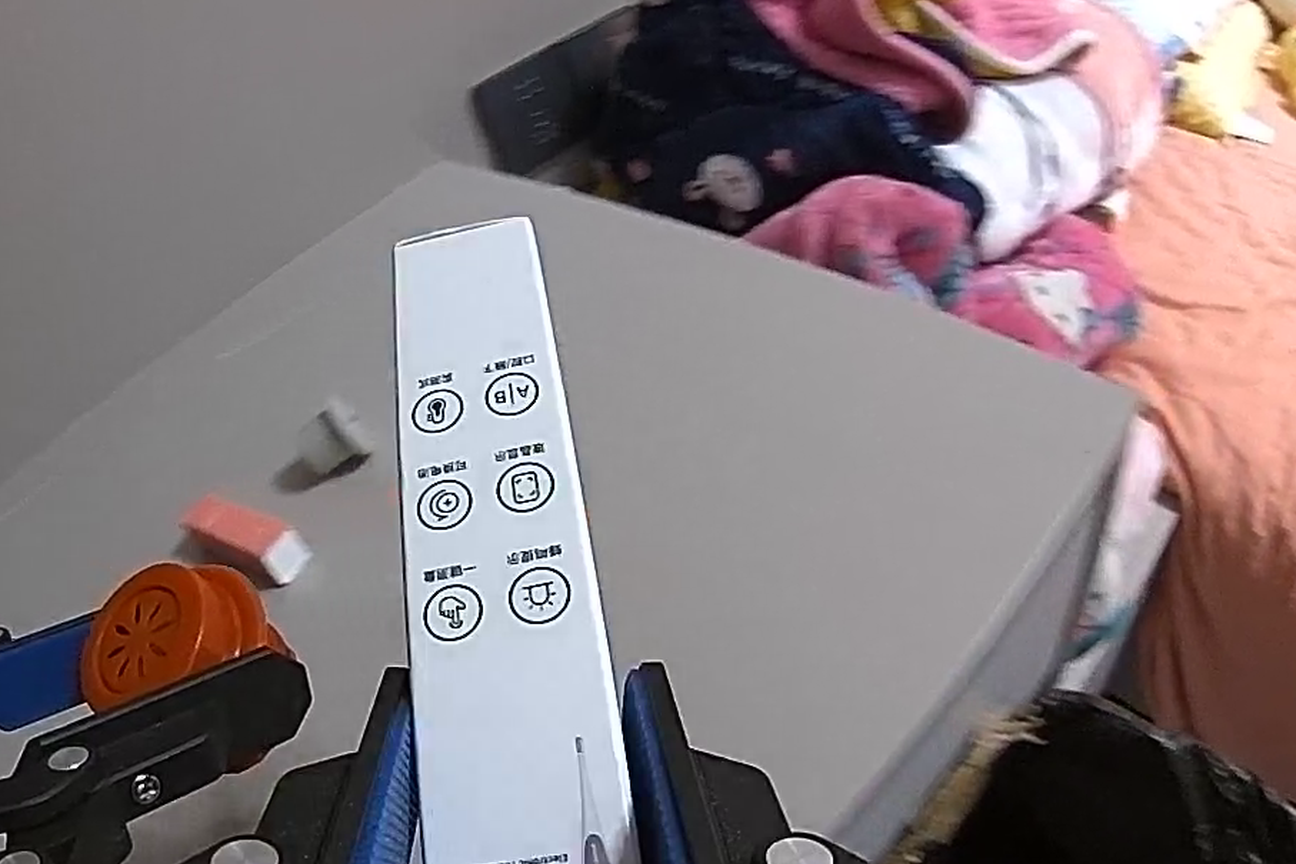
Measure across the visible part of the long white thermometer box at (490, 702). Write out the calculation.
True size ≈ 2.6 cm
Opposite edges: (413, 712), (619, 687)
Apparent size = √((619 − 413)² + (712 − 687)²) = 208 px
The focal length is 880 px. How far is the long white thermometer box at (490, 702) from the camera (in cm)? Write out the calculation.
Depth = focal length × true size ÷ apparent size = 880 × 2.6 ÷ 208 = 11.0 cm
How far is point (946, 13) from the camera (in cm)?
59.0
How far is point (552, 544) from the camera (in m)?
0.12
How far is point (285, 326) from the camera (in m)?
0.51
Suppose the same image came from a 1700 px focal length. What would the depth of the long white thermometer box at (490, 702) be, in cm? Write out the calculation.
Depth = focal length × true size ÷ apparent size = 1700 × 2.6 ÷ 208 = 21.2 cm
